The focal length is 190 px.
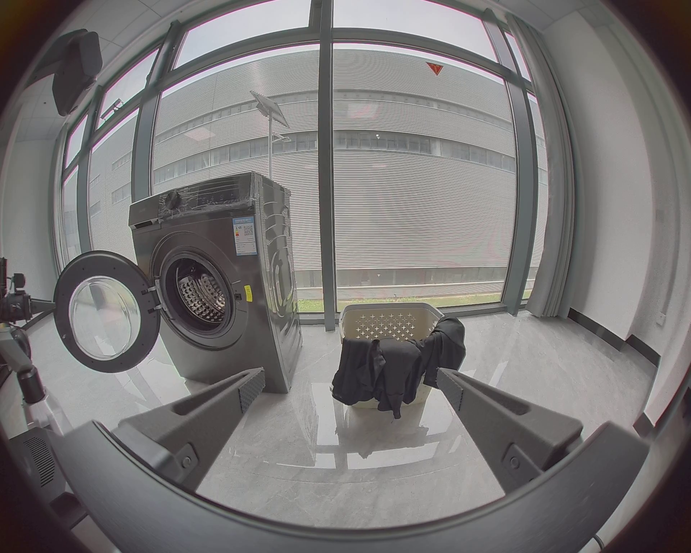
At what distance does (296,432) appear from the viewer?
535 millimetres

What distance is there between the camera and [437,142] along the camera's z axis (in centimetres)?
97.0

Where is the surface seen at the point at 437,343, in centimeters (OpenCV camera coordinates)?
(27.6, 20.1, 50.7)

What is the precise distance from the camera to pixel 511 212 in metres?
1.118

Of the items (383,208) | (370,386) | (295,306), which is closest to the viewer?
(370,386)

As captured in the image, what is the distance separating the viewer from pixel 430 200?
109.2cm

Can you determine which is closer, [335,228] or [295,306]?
[295,306]

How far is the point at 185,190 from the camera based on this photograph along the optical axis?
43.6 cm

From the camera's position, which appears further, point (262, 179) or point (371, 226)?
point (371, 226)

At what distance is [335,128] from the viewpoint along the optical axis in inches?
36.67

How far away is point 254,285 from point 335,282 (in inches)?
28.71

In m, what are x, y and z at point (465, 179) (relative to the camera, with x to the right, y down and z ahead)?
(0.817, -0.660, 1.047)

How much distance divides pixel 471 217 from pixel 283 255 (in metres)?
1.251

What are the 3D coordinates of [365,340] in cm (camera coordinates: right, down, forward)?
(5.8, 18.5, 51.7)

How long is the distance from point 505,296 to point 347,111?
182.2 cm

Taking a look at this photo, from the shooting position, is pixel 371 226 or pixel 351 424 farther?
pixel 371 226

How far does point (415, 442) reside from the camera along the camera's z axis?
0.482 m

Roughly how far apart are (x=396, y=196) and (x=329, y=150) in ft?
1.586

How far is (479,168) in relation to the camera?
1021 millimetres

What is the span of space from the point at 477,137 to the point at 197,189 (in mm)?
1618

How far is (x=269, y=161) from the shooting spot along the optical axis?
98.7cm

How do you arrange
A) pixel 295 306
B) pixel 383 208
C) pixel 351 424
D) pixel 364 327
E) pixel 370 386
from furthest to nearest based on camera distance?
pixel 383 208
pixel 295 306
pixel 364 327
pixel 351 424
pixel 370 386

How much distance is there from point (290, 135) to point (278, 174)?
256mm
